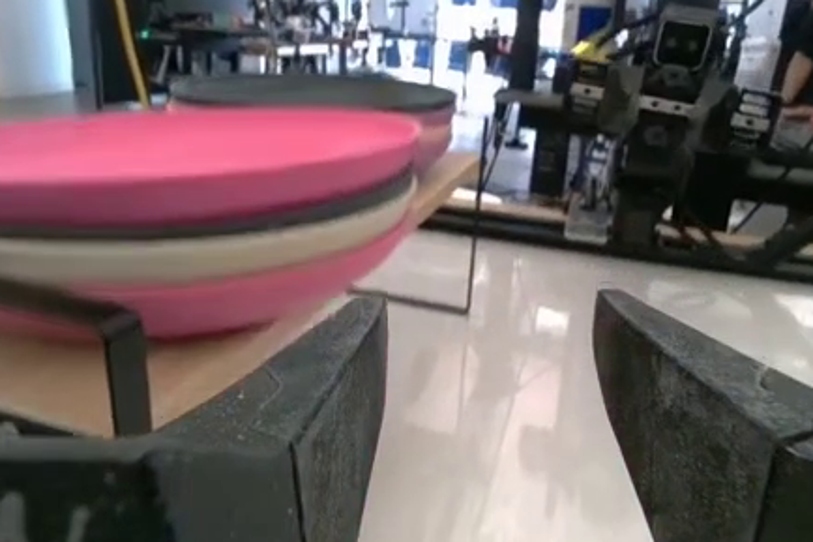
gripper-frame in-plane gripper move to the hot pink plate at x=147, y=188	8.7 centimeters left, 0.9 centimeters up.
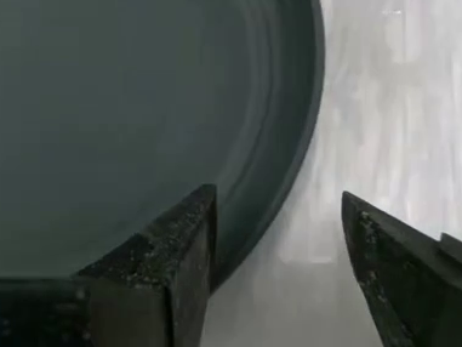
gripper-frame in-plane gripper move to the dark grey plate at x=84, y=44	6.9 centimeters left, 3.4 centimeters up.
